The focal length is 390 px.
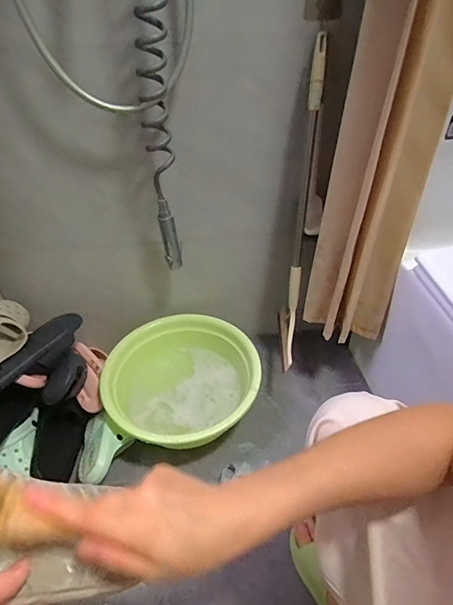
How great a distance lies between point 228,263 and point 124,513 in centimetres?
78.6

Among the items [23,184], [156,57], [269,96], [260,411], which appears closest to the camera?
[156,57]

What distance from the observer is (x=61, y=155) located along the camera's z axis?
0.802 m

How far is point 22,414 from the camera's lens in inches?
32.35

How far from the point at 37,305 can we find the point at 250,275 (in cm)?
55.8

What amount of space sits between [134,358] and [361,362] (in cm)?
58.6

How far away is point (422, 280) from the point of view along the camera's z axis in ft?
2.271

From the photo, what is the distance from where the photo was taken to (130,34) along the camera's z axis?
0.637 meters

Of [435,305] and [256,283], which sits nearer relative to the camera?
[435,305]

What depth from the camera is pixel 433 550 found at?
0.379 metres

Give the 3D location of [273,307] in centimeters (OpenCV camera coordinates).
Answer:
(13.1, 1.5, 109.8)

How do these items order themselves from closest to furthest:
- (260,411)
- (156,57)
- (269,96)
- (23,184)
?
1. (156,57)
2. (269,96)
3. (23,184)
4. (260,411)

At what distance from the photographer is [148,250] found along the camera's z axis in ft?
3.149

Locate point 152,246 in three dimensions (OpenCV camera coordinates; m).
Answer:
(-0.179, -0.136, 0.951)

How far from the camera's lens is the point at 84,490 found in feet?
1.142

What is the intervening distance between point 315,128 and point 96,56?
1.374ft

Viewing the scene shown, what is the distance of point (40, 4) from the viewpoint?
643mm

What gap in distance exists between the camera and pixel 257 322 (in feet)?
3.653

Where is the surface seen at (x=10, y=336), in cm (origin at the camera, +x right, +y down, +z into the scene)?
(-50.2, 7.9, 91.1)

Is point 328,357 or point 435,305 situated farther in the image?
point 328,357

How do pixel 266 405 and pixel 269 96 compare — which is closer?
pixel 269 96

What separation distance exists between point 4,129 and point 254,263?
615mm

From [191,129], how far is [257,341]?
59.1 cm
